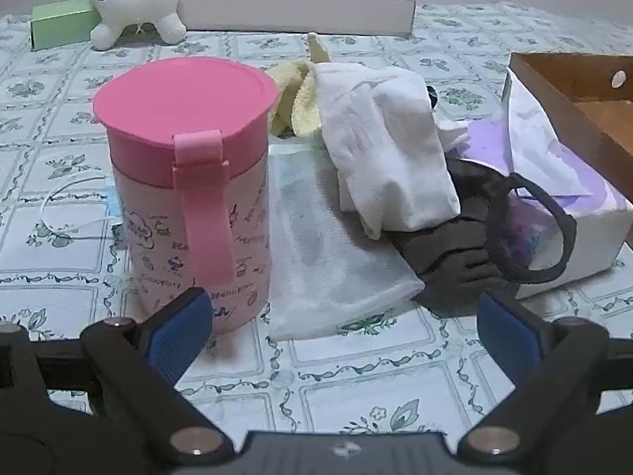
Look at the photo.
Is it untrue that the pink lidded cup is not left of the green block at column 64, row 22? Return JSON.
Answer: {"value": "no"}
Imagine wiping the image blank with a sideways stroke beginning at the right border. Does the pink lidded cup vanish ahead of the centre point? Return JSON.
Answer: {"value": "no"}
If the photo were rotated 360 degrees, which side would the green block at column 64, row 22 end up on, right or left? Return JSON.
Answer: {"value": "left"}
